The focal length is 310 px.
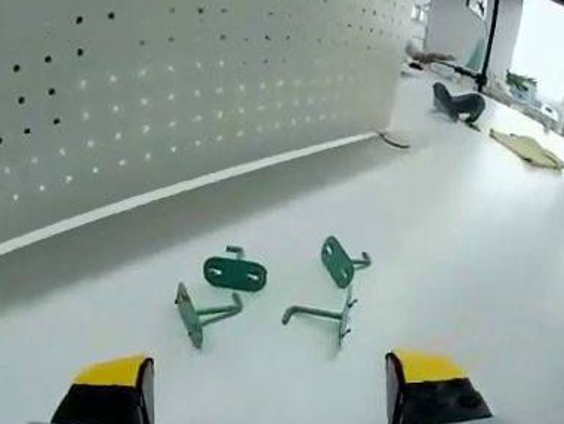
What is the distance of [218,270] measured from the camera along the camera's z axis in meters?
0.21

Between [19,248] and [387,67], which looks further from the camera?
[387,67]

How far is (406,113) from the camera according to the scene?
0.69 metres

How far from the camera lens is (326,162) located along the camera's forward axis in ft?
1.32

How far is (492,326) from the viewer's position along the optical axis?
20.6 cm

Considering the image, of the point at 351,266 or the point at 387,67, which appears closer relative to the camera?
the point at 351,266

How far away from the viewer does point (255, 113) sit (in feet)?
1.07

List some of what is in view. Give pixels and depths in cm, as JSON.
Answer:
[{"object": "perforated white panel", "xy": [125, 55], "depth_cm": 20.2}]

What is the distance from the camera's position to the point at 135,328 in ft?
0.58

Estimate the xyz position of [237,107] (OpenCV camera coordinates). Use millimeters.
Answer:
(-44, -106, 305)

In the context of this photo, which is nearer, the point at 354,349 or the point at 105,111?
the point at 354,349

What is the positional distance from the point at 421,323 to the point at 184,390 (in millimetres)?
170

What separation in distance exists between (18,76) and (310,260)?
0.895 feet

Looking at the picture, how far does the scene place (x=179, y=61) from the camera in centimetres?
23.7

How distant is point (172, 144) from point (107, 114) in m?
0.07

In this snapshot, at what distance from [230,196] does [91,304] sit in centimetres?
17.4

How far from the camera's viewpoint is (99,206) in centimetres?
25.6

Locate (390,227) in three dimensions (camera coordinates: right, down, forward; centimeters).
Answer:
(10.9, 1.6, 30.3)
